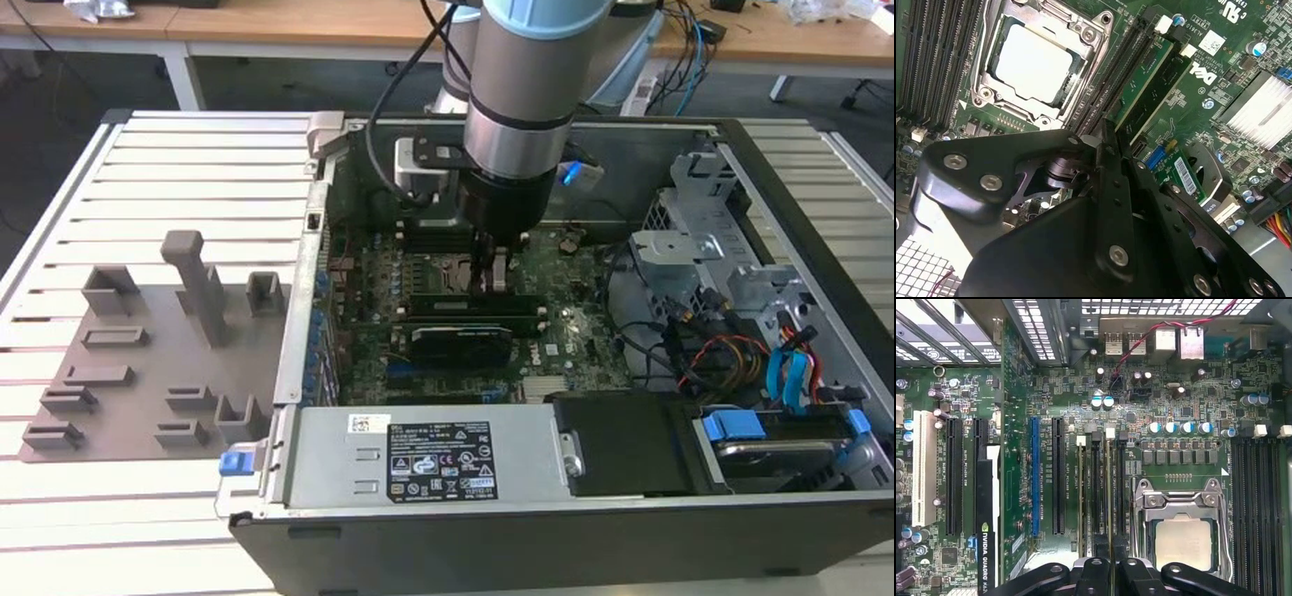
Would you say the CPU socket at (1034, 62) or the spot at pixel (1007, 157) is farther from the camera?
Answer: CPU socket at (1034, 62)
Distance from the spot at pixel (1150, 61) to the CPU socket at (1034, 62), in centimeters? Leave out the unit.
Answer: 7.5
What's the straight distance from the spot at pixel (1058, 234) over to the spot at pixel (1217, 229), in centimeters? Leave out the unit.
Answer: 7.1
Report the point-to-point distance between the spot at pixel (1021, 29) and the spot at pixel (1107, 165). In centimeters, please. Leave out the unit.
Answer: 10.2
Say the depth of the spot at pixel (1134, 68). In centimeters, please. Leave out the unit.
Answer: 16.6
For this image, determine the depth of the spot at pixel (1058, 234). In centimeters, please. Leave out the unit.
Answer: 7.1
